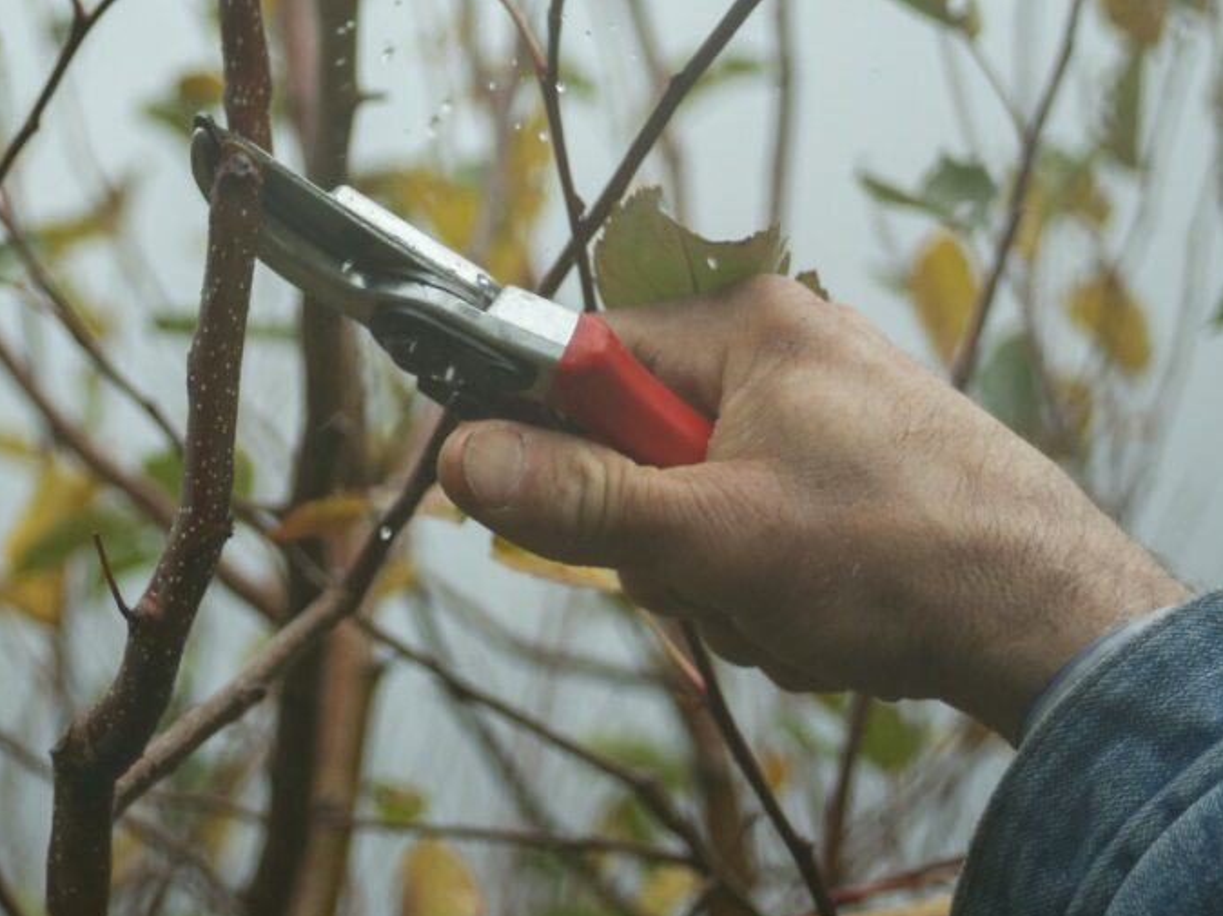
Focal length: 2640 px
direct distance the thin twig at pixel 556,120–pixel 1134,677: 18 centimeters
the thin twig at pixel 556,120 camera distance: 59 centimeters
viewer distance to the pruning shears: 58 centimeters
